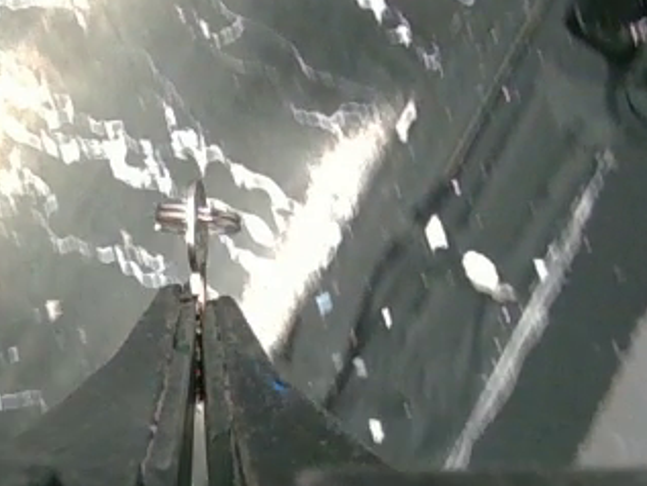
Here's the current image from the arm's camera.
(1) How much distance separates the camera from point (354, 299) (meters)? Leave out the unit.
Solution: 0.422
(2) distance camera point (137, 313)
[meters] Leave out the unit.
Solution: 0.392
(3) Find the depth of point (464, 211). [meters] Leave out the unit.
Solution: 0.440
(4) Depth of point (376, 446) from the viewer (meters)? Leave out the unit.
Solution: 0.422
(5) What is the distance between the camera and point (503, 215) (meters)? Leave out the unit.
Solution: 0.444
(6) Measure point (329, 109) to point (139, 303), straight line. [meters] Leave out the unit.
Solution: 0.127
(7) Is point (139, 303) less than 0.17 meters from the camera? (yes/no)
Solution: No
(8) How far does the camera sit from point (329, 109) (meters)? Leave out the unit.
Solution: 0.421
